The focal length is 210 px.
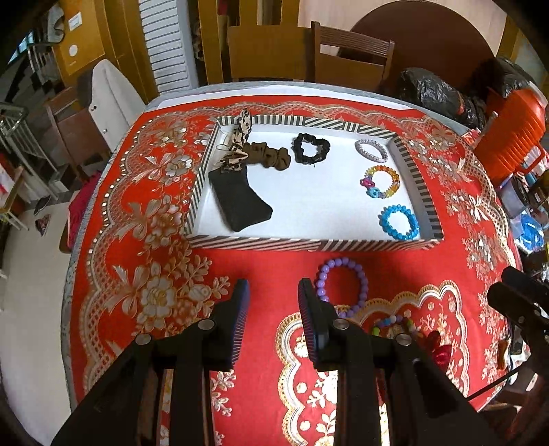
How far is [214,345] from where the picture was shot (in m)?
0.070

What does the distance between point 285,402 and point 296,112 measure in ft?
1.585

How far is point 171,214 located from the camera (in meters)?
0.264

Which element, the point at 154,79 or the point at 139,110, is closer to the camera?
the point at 139,110

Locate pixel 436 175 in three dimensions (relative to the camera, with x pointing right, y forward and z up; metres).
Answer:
(0.336, 0.332, 0.114)

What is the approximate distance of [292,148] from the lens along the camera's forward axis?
32.6cm

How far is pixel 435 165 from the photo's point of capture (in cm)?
34.6

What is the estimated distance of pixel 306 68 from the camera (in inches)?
28.76

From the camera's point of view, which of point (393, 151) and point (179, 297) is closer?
point (179, 297)

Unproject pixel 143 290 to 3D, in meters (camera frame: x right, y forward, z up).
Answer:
(-0.159, 0.213, -0.073)

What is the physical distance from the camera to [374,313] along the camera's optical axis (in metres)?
0.212

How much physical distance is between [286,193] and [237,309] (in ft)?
0.692

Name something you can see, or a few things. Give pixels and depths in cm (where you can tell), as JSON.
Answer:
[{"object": "black pouch", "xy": [242, 202], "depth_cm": 24.0}, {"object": "rainbow bracelet", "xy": [381, 182]}, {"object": "black bag", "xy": [432, 93]}, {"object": "black scrunchie", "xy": [311, 148], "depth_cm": 32.8}, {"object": "purple bead bracelet", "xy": [343, 285]}, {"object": "brown scrunchie", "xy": [271, 156], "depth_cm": 29.0}]

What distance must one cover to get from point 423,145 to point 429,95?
0.462m

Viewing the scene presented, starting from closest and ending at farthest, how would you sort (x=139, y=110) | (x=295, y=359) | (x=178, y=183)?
(x=295, y=359) < (x=178, y=183) < (x=139, y=110)

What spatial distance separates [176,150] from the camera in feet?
1.069

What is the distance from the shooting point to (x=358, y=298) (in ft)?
0.717

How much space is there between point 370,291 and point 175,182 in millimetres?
308
